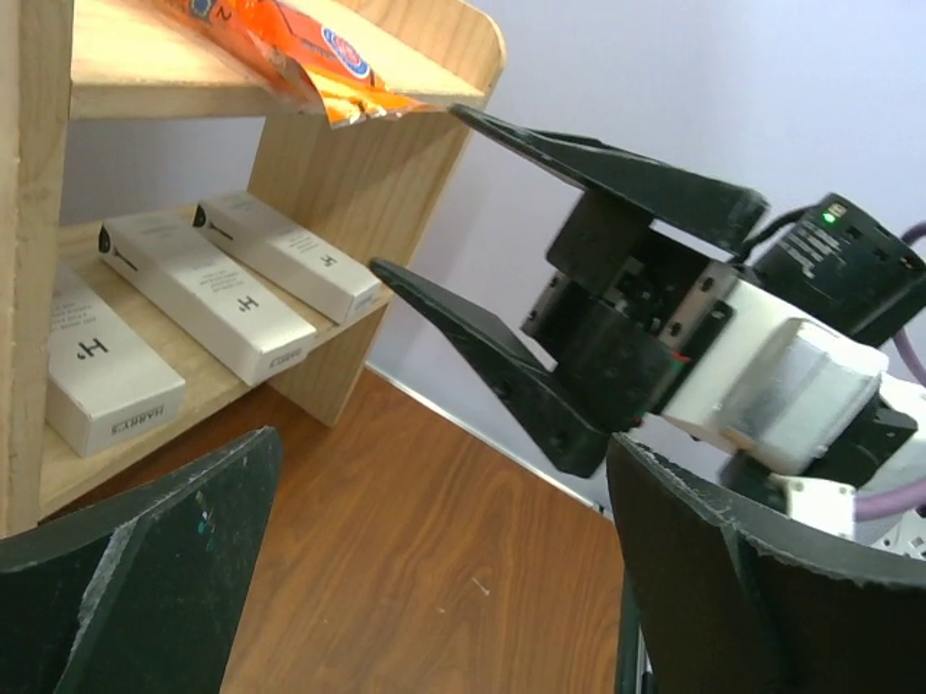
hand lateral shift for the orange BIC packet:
Left by 52 millimeters.
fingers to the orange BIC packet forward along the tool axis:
136 millimeters.
